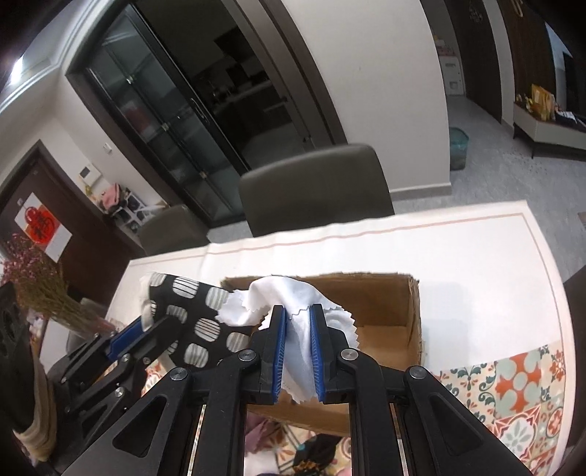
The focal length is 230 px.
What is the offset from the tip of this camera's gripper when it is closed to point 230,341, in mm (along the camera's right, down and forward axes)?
(-47, 26, 15)

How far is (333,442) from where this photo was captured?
216 millimetres

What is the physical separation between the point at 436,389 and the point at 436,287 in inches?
11.98

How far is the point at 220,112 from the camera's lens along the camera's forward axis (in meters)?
2.611

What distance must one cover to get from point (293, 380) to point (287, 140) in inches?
113.23

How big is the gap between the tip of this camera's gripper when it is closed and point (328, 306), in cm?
2.0

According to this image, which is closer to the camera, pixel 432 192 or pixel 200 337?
pixel 200 337

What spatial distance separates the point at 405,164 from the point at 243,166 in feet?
3.501

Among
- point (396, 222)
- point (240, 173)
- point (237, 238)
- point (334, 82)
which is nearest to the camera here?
point (396, 222)

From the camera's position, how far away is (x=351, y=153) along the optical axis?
0.437 m

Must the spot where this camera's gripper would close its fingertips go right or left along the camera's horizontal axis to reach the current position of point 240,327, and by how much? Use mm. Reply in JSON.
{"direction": "left", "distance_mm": 40}

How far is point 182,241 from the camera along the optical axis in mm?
701

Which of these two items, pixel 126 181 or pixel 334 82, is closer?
pixel 334 82

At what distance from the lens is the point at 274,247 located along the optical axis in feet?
1.665

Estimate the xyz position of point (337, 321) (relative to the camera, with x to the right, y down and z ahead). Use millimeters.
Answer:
(25, 43, 135)

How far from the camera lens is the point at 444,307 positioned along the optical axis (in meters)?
0.281

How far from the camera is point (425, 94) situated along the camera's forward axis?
2.510ft

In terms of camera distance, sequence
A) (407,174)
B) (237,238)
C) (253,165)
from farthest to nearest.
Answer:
(253,165) → (237,238) → (407,174)

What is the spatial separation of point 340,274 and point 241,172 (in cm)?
148.5

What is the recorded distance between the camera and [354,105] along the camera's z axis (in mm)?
925

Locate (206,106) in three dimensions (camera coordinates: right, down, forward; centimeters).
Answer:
(-56.3, -91.3, 111.6)

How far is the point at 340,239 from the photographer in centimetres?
44.2

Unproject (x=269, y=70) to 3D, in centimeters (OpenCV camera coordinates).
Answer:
(-15.9, -106.9, 100.8)

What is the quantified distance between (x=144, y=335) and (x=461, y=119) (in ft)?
9.215

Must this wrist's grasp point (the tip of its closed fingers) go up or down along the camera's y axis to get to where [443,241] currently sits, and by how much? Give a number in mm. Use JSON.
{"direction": "up", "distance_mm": 56}

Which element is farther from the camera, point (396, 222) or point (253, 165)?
point (253, 165)

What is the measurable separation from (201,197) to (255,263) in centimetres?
161.1
